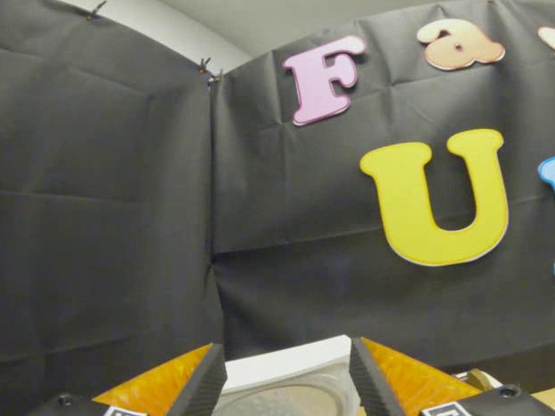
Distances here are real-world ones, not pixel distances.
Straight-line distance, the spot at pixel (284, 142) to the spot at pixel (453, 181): 53 cm.
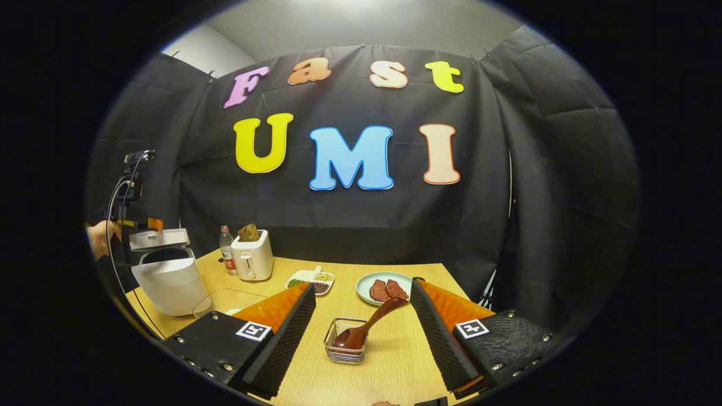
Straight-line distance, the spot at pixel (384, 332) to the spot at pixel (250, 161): 91 cm.
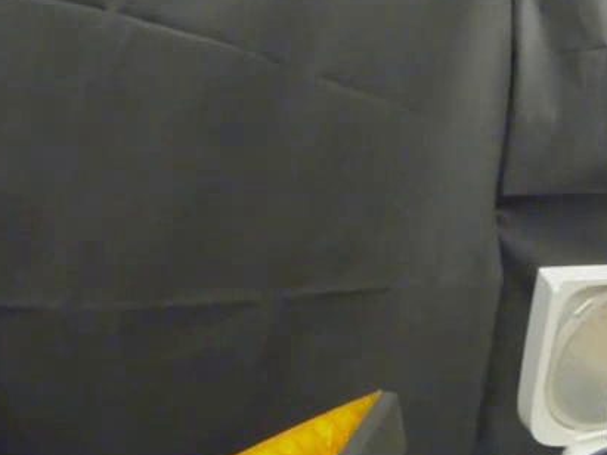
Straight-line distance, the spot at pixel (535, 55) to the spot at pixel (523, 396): 108 cm.
